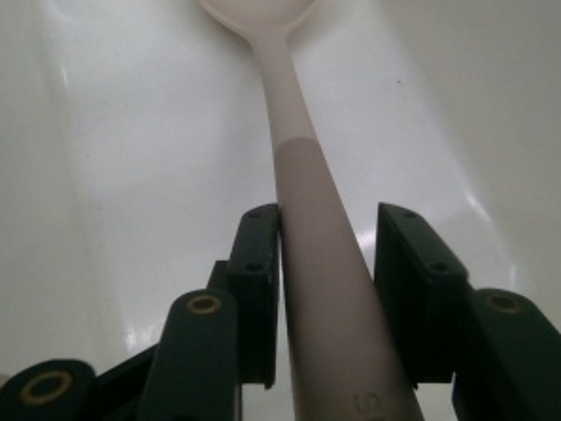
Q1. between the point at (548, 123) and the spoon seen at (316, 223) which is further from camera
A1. The point at (548, 123)

